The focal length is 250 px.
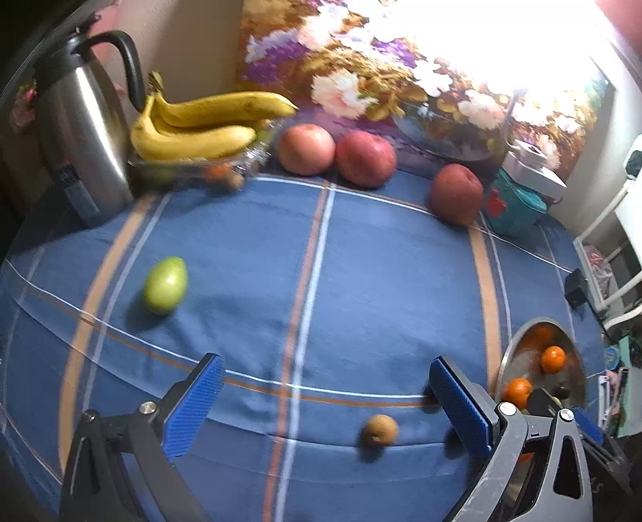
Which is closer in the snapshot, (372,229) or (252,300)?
(252,300)

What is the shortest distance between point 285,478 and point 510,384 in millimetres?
232

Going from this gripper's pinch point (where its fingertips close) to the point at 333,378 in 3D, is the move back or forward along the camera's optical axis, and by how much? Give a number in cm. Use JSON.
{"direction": "forward", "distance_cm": 5.9}

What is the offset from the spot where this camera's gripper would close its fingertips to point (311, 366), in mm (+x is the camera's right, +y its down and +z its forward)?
(-10, 33, 61)

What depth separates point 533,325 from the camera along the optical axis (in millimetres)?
205

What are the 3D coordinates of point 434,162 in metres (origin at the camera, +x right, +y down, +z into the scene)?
(0.169, -0.184, 0.320)

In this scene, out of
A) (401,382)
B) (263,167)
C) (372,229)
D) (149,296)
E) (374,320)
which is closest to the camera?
(149,296)

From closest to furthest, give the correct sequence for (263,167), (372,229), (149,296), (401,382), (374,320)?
1. (149,296)
2. (401,382)
3. (374,320)
4. (372,229)
5. (263,167)

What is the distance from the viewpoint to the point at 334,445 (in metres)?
0.163

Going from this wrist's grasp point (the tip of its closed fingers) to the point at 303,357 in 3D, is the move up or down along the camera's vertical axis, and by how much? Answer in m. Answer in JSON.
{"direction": "down", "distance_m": 0.026}

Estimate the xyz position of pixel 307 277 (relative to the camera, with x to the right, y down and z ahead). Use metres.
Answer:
(-0.016, -0.005, 0.229)

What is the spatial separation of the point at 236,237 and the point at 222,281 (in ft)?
0.170

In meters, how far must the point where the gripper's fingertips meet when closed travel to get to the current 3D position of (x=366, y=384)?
0.085

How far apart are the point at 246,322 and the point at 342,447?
130 millimetres

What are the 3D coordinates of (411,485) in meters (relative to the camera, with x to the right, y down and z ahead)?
(0.075, 0.174, 0.148)

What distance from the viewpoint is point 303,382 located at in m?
0.184

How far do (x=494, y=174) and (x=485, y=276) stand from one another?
195mm

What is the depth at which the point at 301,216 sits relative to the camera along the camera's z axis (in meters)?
0.263

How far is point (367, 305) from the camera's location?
0.223 meters

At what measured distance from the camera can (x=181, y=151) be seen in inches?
8.29

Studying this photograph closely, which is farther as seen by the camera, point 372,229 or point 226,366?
point 372,229

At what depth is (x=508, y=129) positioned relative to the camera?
0.241 metres

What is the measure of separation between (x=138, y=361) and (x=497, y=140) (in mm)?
529

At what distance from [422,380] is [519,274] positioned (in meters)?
0.236

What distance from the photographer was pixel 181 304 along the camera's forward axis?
0.197 meters

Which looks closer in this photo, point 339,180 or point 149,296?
point 149,296

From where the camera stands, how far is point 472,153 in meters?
0.293
